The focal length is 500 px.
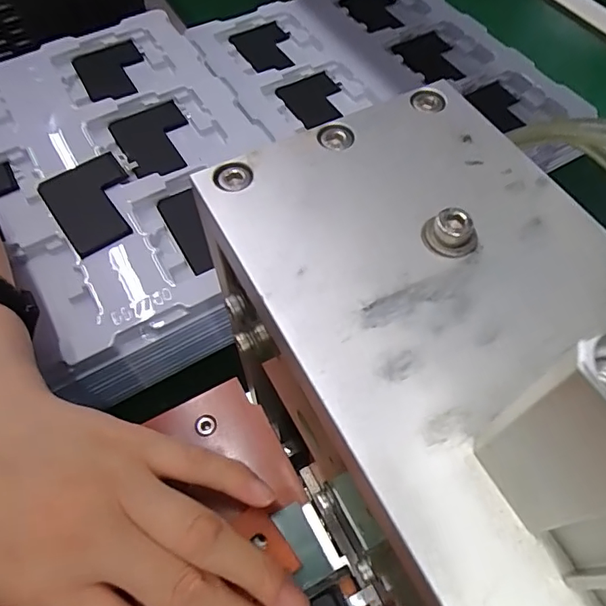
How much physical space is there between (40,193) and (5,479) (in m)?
0.24

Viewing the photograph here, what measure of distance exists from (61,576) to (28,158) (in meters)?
0.33

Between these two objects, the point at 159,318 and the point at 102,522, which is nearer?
the point at 102,522

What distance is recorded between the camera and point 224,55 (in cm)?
49.1

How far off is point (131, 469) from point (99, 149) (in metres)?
0.28

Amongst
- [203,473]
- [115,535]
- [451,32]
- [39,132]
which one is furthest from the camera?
[451,32]

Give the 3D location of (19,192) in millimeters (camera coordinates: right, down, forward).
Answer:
(-209, -82, 368)

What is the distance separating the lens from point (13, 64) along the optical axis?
43.4cm

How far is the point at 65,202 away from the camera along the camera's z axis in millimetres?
348

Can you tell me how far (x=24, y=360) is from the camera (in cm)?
22.0

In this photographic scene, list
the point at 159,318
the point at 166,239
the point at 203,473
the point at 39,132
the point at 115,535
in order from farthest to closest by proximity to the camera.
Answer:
the point at 39,132 > the point at 166,239 > the point at 159,318 > the point at 203,473 > the point at 115,535

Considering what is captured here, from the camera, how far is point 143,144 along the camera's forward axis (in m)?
0.41

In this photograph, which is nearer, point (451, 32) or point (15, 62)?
point (15, 62)

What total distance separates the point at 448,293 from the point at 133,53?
0.45m

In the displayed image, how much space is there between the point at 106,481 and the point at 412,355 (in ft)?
0.42

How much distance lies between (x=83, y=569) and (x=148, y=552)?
2.1 centimetres

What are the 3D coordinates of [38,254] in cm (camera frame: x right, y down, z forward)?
(-18.2, -3.3, 34.1)

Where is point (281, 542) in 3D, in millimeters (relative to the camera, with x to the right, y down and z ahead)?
(-9, 93, 192)

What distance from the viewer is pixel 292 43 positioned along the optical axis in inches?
20.55

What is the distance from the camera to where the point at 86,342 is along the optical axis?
0.30 metres

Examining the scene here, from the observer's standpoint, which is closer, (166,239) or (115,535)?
(115,535)

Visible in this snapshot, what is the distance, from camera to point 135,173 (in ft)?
1.21

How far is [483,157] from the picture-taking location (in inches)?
5.06
